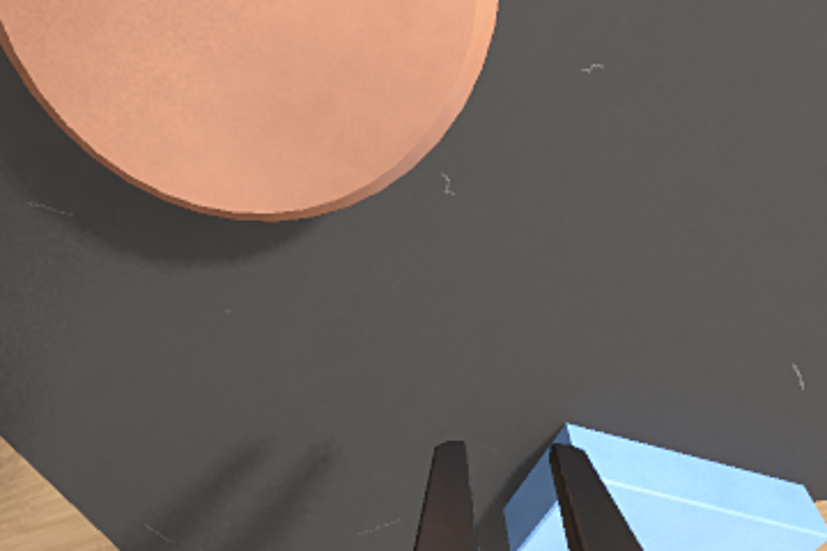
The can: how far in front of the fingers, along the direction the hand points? 3.1 centimetres.
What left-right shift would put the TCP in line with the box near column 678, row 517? Right by 6.8 centimetres.
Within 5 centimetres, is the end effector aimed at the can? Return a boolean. False
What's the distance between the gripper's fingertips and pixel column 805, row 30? 10.8 centimetres.
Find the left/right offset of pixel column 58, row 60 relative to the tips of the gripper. Left by 7.8 centimetres.
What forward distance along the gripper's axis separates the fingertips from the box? 4.9 centimetres.
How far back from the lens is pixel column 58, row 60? 11.8 centimetres.
